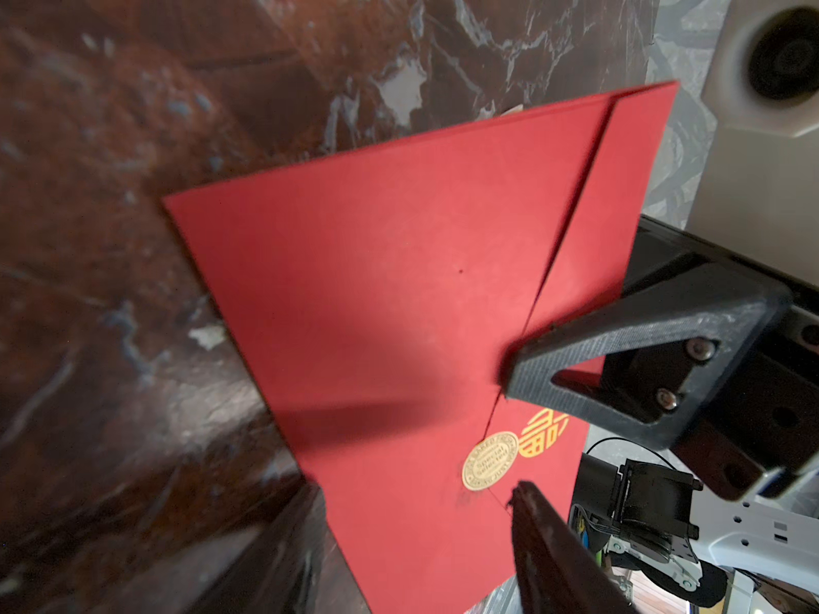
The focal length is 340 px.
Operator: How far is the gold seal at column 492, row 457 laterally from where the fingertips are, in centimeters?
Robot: Right 2.8cm.
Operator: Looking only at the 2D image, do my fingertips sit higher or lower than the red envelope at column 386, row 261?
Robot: Lower.
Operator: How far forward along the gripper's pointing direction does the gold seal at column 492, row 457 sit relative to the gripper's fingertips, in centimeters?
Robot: 2.7cm.
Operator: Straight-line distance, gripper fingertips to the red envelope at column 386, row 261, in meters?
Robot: 0.063m.
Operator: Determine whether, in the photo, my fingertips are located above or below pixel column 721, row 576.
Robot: Above.
